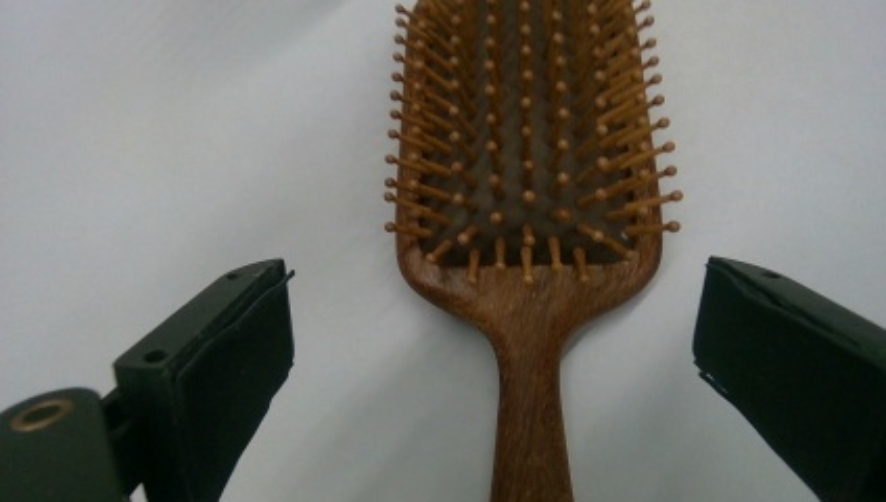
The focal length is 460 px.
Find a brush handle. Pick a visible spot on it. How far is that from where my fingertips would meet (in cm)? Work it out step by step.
Where the fingertips would meet: pixel (482, 281), depth: about 11.4 cm
Brush handle: pixel (529, 473), depth: about 12.0 cm
Forward = object depth - fingertip depth = 12.0 - 11.4 = 0.6 cm
Right of the fingertips: about 1.3 cm
Down from the fingertips: about 5.2 cm
Total distance = sqrt(forward^2 + right^2 + down^2) = sqrt(0.6^2 + 1.3^2 + 5.2^2) = 5.4 cm
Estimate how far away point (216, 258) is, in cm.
16.8
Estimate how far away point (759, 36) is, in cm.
16.7
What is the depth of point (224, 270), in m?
0.166
